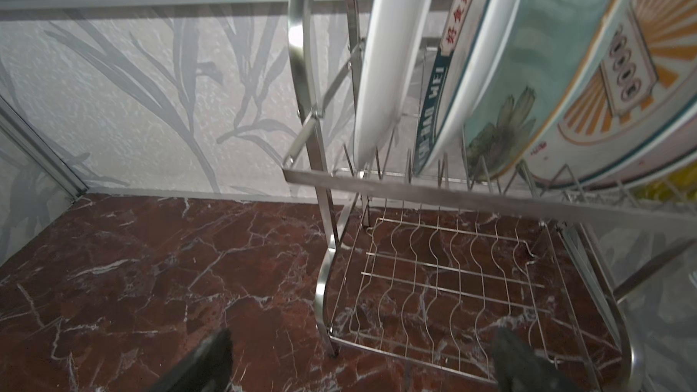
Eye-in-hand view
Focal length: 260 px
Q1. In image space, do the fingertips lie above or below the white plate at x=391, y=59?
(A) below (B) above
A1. A

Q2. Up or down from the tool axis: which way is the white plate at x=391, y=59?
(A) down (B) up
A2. B

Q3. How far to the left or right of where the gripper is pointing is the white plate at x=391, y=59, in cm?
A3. 2.0 centimetres right.

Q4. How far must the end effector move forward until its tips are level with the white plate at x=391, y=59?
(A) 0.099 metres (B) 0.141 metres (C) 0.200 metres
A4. A

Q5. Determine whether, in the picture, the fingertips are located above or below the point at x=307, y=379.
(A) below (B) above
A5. B

